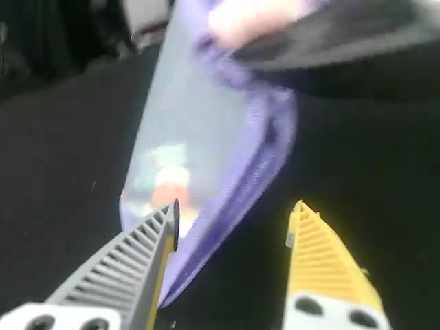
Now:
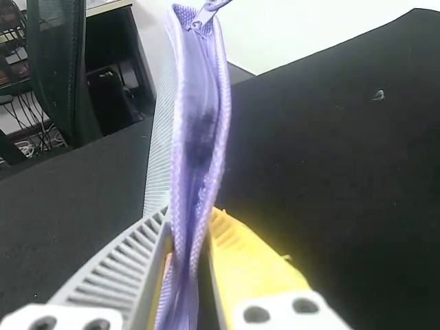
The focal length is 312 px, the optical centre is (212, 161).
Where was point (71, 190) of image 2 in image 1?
[59, 144]
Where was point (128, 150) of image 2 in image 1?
[113, 106]
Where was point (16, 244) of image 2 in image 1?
[12, 193]
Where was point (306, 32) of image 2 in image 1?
out of view
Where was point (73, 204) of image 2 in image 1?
[63, 157]
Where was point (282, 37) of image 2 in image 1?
out of view
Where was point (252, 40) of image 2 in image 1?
out of view
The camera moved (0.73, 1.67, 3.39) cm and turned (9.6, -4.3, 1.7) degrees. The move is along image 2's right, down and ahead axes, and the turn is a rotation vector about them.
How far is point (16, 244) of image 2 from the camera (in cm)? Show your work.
Match in image 1: (12, 193)
Lens distortion: small
Without the rotation = (12, 193) rotated by (-9.6, 4.3, -1.7) degrees = (40, 250)
Disparity in x = 40 − 16 = 24 px
Pixels from centre = 40 − 212 = -172 px
Depth = (focal length × move right − pixels from centre × move ahead) / disparity = (312 × 0.73 − (-172) × 3.39) / 24 = (227.76 − (-583.08)) / 24 = 810.84 / 24 = 33.8 cm
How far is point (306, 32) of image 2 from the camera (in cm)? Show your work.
Match in image 1: out of view, so can't triangulate
Depth ≈ 104.5 cm
